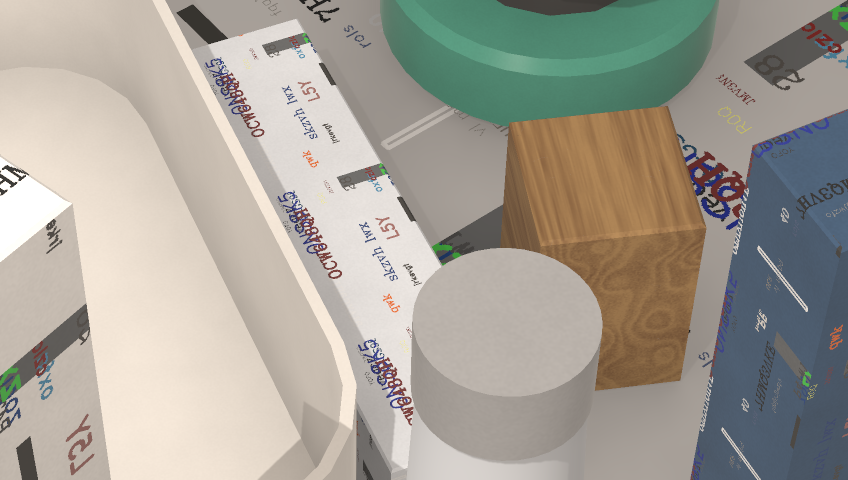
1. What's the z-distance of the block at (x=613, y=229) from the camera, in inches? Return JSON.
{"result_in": 26.9}
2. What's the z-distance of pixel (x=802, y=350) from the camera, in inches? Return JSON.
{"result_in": 22.7}
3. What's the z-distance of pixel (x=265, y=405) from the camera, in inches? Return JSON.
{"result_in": 28.7}
